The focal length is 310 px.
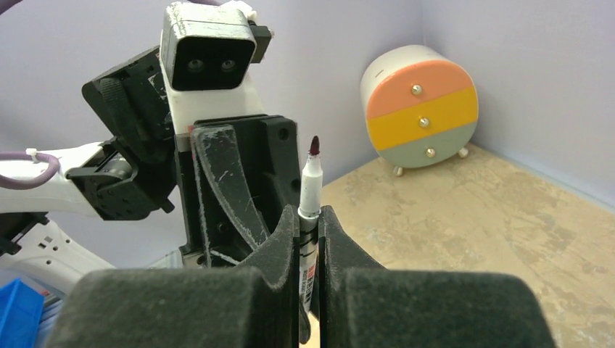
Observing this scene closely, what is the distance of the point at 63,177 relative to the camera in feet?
0.925

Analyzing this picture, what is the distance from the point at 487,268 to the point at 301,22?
1.968 feet

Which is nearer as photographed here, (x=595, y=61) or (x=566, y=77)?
(x=595, y=61)

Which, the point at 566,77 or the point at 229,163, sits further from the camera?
the point at 566,77

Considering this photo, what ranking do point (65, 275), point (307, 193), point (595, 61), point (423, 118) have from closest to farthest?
point (307, 193) < point (65, 275) < point (595, 61) < point (423, 118)

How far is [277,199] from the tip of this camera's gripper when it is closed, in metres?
0.042

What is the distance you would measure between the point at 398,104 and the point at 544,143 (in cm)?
29.2

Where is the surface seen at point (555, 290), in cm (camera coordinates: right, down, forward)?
(35.7, 16.5, 45.5)

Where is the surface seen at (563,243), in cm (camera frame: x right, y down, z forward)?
(40.9, 10.7, 50.4)

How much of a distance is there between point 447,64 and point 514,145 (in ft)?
0.800

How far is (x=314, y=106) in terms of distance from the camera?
2.530 ft

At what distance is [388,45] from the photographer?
2.505 feet

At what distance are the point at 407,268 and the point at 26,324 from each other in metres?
0.866

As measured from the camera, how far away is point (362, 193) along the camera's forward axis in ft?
2.480

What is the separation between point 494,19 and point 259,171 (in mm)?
617

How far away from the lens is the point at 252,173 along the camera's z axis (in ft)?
0.636

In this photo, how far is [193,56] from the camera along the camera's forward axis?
0.529ft

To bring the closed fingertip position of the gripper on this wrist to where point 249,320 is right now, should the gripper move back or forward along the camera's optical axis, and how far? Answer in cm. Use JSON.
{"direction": "back", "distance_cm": 11.5}

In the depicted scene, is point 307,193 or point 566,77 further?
point 566,77

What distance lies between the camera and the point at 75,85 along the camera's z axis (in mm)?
580

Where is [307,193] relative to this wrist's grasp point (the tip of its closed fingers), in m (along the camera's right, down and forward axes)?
(-0.001, -0.010, -0.034)

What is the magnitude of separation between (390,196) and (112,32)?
2.112 ft

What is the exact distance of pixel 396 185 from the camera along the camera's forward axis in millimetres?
739

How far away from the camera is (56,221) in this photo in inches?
26.81

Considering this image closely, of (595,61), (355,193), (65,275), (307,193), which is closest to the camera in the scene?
(307,193)

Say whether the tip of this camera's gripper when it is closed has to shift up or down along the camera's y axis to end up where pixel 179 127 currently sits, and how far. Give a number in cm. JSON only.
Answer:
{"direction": "up", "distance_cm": 4.6}

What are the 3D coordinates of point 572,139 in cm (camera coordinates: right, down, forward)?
(46.3, -6.9, 55.2)
